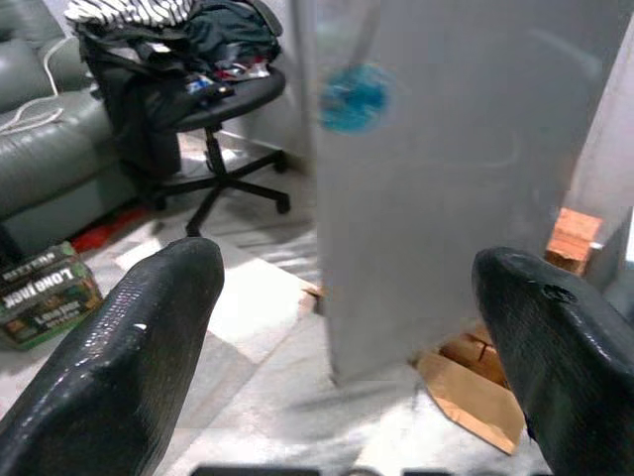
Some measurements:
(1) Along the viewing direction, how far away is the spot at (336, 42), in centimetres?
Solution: Looks like 35.0 centimetres.
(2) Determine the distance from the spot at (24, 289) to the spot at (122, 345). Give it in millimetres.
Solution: Close to 1210 millimetres.
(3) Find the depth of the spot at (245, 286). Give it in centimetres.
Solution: Around 112.9 centimetres.
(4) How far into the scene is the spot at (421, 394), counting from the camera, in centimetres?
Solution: I'd say 85.2 centimetres.
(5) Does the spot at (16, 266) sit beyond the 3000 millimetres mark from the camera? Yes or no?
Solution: No
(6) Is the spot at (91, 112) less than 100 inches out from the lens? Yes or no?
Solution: Yes
